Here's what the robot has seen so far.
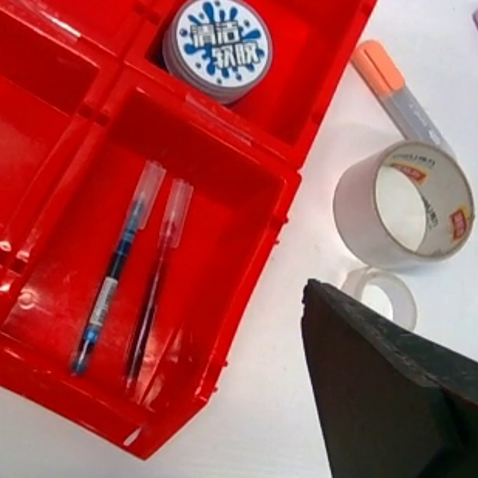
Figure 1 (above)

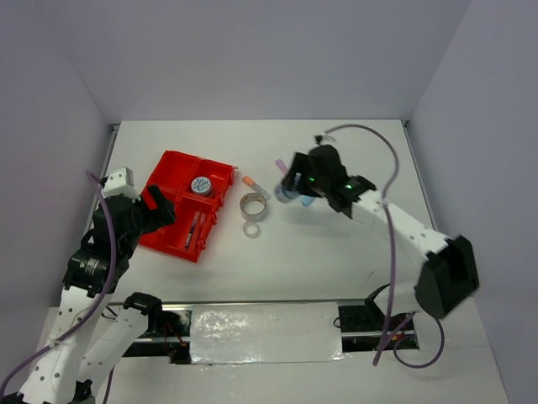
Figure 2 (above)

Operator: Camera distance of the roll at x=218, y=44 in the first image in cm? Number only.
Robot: 35.5
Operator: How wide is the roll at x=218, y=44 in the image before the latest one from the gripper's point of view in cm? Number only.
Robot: 6.3
